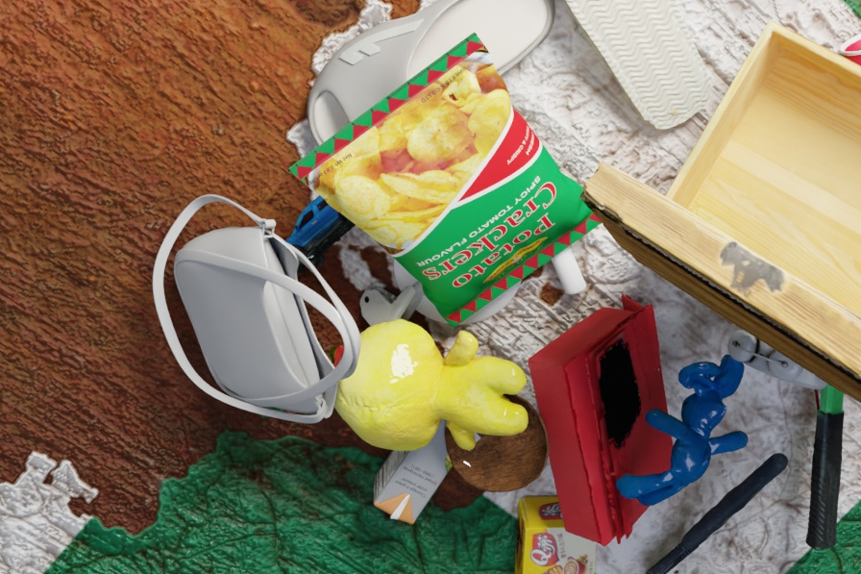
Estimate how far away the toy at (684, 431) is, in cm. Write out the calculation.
Edges: (740, 362), (621, 495)
Real size ≈ 17.0 cm
Apparent size = √((740 - 621)² + (495 - 362)²) = 178 px
Focal length ≈ 880 px
Distance from the camera = focal length · real size / apparent size = 880 · 17.0 / 178 = 84.0 cm
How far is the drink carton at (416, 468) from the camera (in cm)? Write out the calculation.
Edges: (444, 425), (385, 512)
Real size ≈ 11.2 cm
Apparent size = √((444 - 385)² + (512 - 425)²) = 105 px
Distance from the camera = focal length · real size / apparent size = 880 · 11.2 / 105 = 93.9 cm
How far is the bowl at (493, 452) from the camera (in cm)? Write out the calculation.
Edges: (445, 443), (547, 443)
Real size ≈ 10.2 cm
Apparent size = 547 - 445 = 102 px
Distance from the camera = focal length · real size / apparent size = 880 · 10.2 / 102 = 88.0 cm
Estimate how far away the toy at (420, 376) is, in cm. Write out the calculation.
Edges: (338, 385), (526, 384)
Real size ≈ 18.1 cm
Apparent size = √((526 - 338)² + (385 - 384)²) = 188 px
Distance from the camera = focal length · real size / apparent size = 880 · 18.1 / 188 = 84.7 cm
